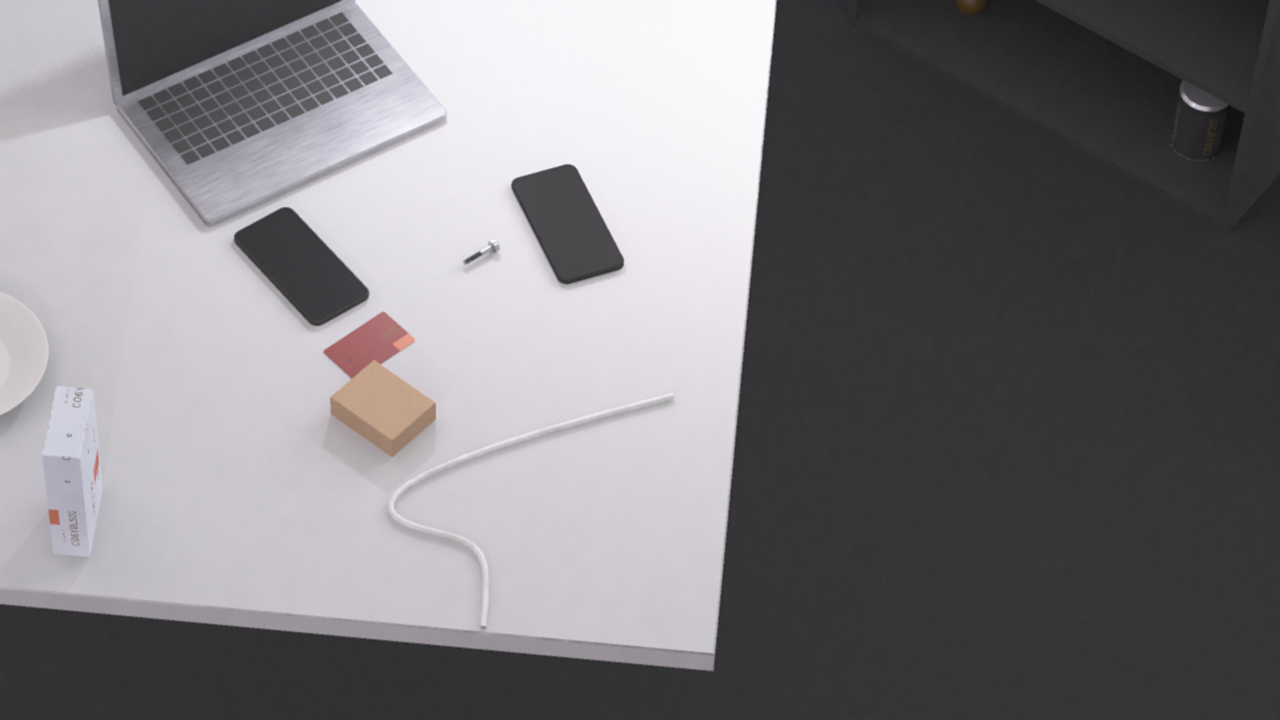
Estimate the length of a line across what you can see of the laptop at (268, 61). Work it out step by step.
True size ≈ 31.1 cm
Edge pixels: (128, 125), (368, 17)
Apparent size = √((368 - 128)² + (125 - 17)²) = 263 px
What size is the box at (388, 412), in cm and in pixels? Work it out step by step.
True size ≈ 9.3 cm
Edge pixels: (347, 383), (418, 433)
Apparent size = √((418 - 347)² + (433 - 383)²) = 87 px
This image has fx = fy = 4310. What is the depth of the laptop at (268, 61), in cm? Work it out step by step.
Depth = focal length · true size / apparent size = 4310 · 31.1 / 263 = 509.7 cm
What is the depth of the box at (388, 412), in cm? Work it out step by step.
Depth = focal length · true size / apparent size = 4310 · 9.3 / 87 = 460.7 cm
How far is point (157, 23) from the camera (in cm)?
474.6
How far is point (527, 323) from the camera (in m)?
4.624
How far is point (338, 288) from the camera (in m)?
4.634
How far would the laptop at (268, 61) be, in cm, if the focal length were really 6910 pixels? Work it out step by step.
Depth = focal length · true size / apparent size = 6910 · 31.1 / 263 = 817.1 cm
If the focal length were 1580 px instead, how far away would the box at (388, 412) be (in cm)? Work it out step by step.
Depth = focal length · true size / apparent size = 1580 · 9.3 / 87 = 168.9 cm
